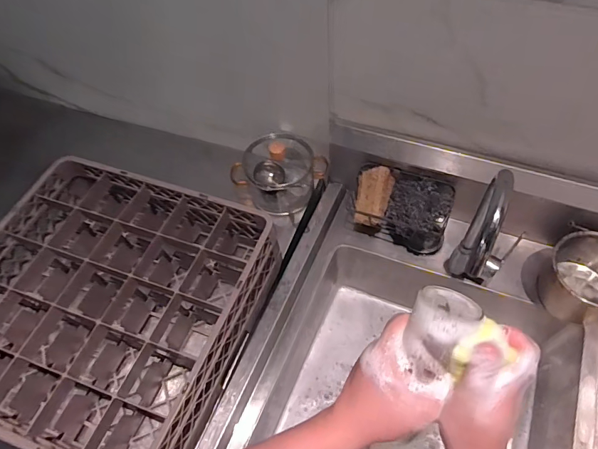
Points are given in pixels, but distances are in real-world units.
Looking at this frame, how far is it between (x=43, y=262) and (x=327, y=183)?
23.95 inches

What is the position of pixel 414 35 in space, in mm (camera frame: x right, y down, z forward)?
(196, -308, 710)

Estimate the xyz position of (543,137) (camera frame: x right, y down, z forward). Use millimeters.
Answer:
(443, -152, 732)

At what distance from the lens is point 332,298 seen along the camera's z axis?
1.016 meters

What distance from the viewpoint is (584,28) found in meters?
0.591

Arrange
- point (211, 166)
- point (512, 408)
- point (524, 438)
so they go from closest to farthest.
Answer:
1. point (512, 408)
2. point (524, 438)
3. point (211, 166)

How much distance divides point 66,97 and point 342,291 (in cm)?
96.6

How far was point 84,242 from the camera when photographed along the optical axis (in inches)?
35.32

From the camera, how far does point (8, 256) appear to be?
838mm

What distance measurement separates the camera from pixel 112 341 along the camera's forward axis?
0.747 metres

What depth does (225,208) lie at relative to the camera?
0.803m

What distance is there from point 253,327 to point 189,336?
0.127 m

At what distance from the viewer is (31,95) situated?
1230mm

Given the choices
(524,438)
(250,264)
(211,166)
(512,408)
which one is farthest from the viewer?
(211,166)

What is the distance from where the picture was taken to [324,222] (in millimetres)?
906

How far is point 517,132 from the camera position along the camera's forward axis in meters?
0.737

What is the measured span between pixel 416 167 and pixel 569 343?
0.473m

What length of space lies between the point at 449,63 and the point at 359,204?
29.7cm

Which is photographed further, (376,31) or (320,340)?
(320,340)

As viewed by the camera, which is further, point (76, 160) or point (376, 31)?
point (76, 160)

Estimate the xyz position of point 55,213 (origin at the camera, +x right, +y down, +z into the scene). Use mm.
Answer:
(-531, -17, 929)

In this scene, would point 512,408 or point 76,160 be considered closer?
point 512,408

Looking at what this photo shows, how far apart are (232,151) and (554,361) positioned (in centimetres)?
98.3
